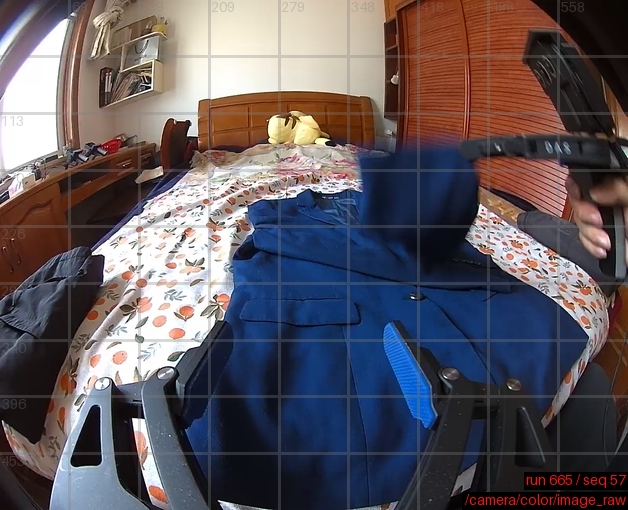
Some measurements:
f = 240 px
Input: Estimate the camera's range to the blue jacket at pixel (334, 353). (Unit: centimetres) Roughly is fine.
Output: Close to 21 cm.
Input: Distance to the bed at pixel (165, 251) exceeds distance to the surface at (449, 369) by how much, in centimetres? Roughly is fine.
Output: 35 cm, approximately.
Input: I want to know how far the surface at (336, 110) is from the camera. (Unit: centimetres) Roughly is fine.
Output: The depth is 170 cm.
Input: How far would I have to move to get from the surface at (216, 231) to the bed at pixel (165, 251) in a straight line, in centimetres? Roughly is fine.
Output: My estimate is 12 cm.
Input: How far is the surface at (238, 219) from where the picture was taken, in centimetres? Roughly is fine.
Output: Somewhere near 51 cm.
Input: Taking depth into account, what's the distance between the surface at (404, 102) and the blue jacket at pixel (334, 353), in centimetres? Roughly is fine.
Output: Approximately 189 cm.
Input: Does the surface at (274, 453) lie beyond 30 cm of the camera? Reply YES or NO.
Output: NO
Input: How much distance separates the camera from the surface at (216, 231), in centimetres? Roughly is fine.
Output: It's 48 cm away.
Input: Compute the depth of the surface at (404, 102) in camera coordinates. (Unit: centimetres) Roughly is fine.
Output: Approximately 141 cm.
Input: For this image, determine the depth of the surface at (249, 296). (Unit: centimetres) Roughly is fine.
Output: I'd say 29 cm.
